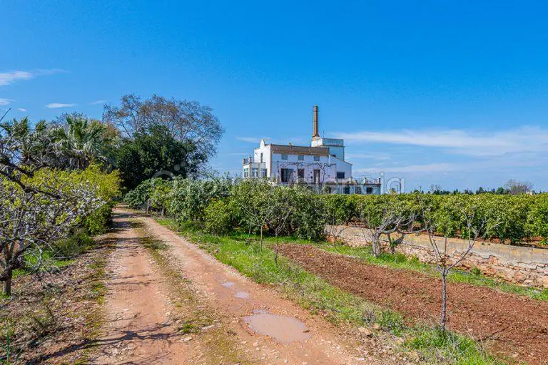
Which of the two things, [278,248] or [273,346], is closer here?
[273,346]

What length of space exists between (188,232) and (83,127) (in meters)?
15.0

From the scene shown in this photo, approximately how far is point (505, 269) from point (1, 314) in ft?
41.2

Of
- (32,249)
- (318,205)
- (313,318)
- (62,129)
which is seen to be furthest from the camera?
(62,129)

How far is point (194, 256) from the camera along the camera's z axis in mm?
11617

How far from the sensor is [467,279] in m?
9.62

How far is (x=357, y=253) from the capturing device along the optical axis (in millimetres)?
13406

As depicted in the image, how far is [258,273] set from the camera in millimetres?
9070

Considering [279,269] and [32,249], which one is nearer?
[32,249]

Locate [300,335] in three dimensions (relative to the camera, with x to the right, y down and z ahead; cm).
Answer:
(44, 253, 549)

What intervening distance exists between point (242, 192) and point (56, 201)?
966cm

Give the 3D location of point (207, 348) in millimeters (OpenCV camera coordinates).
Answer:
(-991, 2502, 4977)

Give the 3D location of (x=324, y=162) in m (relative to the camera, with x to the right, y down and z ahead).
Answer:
(7.56, -2.95, 49.78)

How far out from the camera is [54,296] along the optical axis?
7.38 metres

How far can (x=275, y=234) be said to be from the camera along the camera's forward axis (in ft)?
58.8

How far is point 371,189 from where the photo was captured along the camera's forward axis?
44.7m

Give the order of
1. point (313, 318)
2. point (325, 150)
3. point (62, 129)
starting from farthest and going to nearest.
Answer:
point (325, 150), point (62, 129), point (313, 318)

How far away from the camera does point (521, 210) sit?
1081 cm

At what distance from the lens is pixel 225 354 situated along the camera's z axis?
15.8ft

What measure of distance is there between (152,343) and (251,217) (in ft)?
36.8

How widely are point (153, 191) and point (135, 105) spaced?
1736 centimetres

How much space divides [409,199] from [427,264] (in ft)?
15.2

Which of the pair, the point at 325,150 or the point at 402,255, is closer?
the point at 402,255
